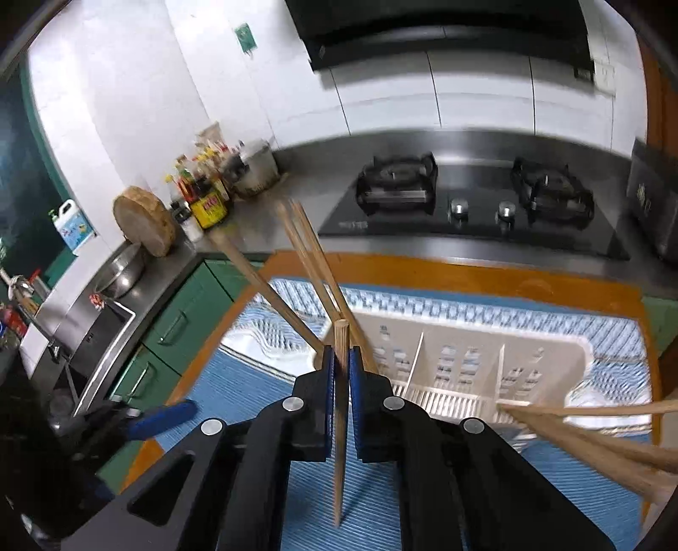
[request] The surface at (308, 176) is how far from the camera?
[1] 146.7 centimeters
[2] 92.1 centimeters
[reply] 2
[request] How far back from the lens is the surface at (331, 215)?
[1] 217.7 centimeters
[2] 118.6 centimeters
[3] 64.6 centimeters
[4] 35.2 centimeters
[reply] 3
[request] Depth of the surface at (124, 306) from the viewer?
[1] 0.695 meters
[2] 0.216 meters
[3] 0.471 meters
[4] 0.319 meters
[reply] 1
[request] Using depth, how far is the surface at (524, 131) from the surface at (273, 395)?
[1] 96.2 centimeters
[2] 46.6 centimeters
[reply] 1
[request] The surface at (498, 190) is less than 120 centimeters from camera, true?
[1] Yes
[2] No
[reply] 1
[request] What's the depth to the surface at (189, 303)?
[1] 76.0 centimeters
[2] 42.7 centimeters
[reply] 1
